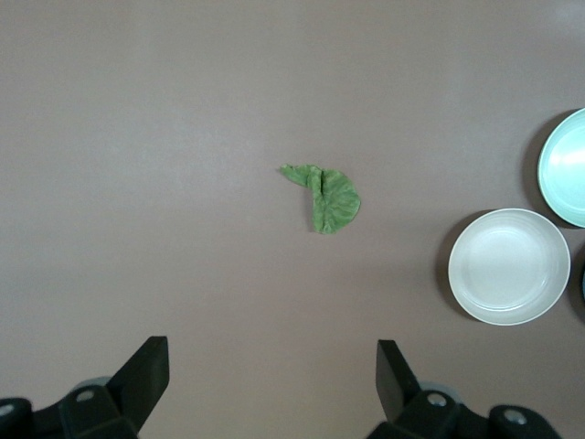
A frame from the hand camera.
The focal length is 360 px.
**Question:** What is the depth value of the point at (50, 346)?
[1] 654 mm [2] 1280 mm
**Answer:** [1]

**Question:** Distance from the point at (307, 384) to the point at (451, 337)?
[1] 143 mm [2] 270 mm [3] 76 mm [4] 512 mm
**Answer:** [2]

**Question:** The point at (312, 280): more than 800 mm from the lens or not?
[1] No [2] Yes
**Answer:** [1]

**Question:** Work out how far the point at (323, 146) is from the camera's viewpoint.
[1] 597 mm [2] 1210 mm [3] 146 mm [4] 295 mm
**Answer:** [1]

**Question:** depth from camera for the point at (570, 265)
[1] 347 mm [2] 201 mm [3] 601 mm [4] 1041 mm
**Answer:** [3]

